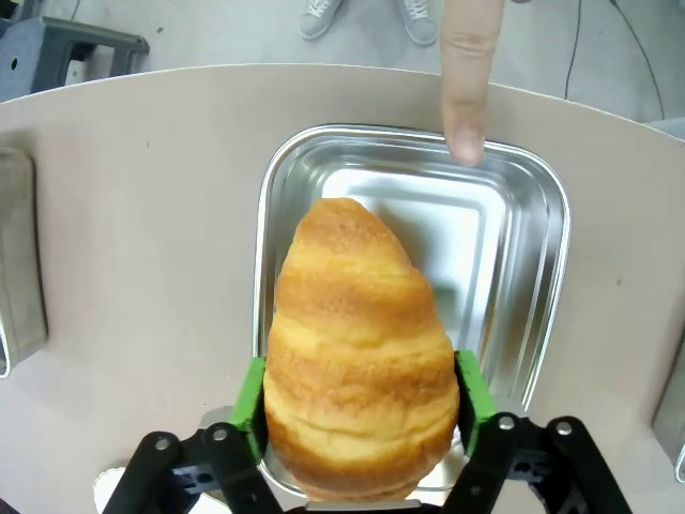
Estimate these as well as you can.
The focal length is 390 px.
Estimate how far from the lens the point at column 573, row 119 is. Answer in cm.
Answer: 17.6 centimetres
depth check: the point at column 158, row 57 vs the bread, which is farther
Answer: the point at column 158, row 57
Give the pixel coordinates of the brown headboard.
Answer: I can't find the brown headboard in this picture.
